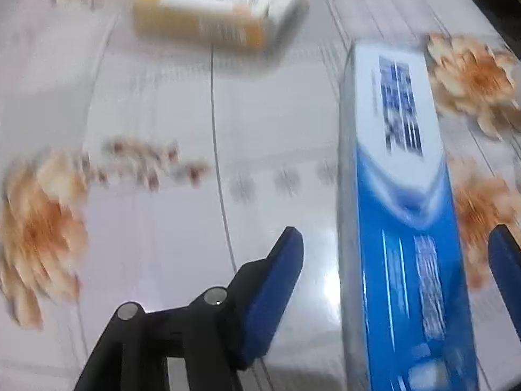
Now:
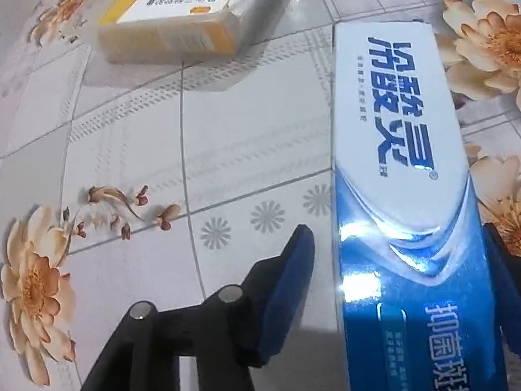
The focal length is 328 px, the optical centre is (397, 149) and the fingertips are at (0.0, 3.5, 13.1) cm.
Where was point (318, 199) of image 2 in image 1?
[327, 172]
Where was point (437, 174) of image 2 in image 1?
[424, 160]
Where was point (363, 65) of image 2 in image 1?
[375, 78]
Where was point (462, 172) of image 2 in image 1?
[440, 161]
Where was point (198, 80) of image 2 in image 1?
[227, 66]
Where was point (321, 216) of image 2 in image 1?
[330, 185]
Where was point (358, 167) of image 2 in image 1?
[372, 147]
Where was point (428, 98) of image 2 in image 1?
[420, 109]
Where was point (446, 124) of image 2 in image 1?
[431, 128]
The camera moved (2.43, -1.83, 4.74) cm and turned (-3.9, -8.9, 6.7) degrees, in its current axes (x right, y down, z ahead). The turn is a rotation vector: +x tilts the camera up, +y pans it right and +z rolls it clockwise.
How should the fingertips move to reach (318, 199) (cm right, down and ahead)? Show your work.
Same point in image 1: (327, 172)
Lens distortion: small
Corrected for the turn = (327, 172) rotated by (3.9, 8.9, -6.7) degrees = (381, 154)
Parallax in x = 381 - 318 = 63 px
Pixels from centre = 381 - 397 = -16 px
Depth = (focal length · move right - pixels from centre · move ahead) / parallax = (328 · 2.43 - (-16) · 4.74) / 63 = (797.04 - (-75.84)) / 63 = 872.88 / 63 = 13.9 cm
Right of the camera = (x - centre x) · depth / focal length = (318 - 397) · 13.9 / 328 = -3.3 cm
Down from the camera = (y - centre y) · depth / focal length = (199 - 149) · 13.9 / 328 = 2.1 cm
From the fingertips = (right, down, depth) - fingertips = (-3.3, 2.1, 13.9) - (0.0, 3.5, 13.1) = (-3.3, -1.4, 0.8) cm
Is that point where the fingertips would close? maybe
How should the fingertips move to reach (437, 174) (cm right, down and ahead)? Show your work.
Same point in image 1: (424, 160)
Lens distortion: small
Corrected for the turn = (424, 160) rotated by (3.9, 8.9, -6.7) degrees = (476, 131)
Parallax in y = 131 - 174 = -43 px
Pixels from centre = 131 - 149 = -18 px
Depth = (focal length · move down - pixels from centre · move ahead) / parallax = (328 · (-1.83) - (-18) · 4.74) / (-43) = (-600.24 - (-85.32)) / (-43) = -514.92 / (-43) = 12.0 cm
Right of the camera = (x - centre x) · depth / focal length = (437 - 397) · 12.0 / 328 = 1.5 cm
Down from the camera = (y - centre y) · depth / focal length = (174 - 149) · 12.0 / 328 = 0.9 cm
From the fingertips = (right, down, depth) - fingertips = (1.5, 0.9, 12.0) - (0.0, 3.5, 13.1) = (1.5, -2.6, -1.1) cm
Is that point where the fingertips would close? no
